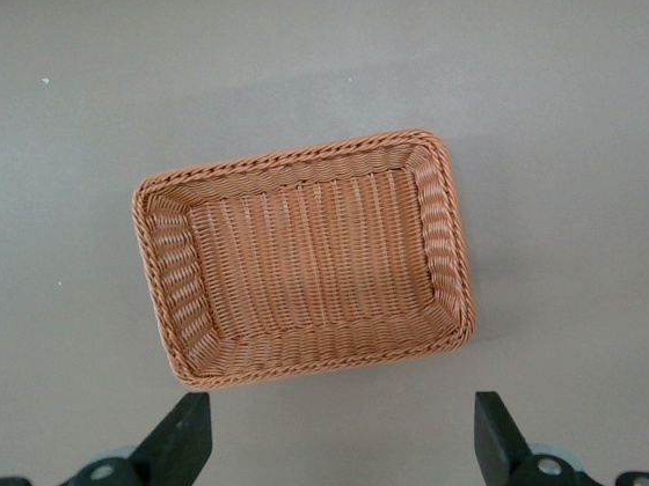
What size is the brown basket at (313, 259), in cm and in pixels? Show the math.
Physical size ≈ 34.1 cm
Edges: (150, 289), (461, 234)
Apparent size = √((461 - 150)² + (289 - 234)²) = 316 px
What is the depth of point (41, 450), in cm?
58.1
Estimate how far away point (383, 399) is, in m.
0.565
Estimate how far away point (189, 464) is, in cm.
13.3
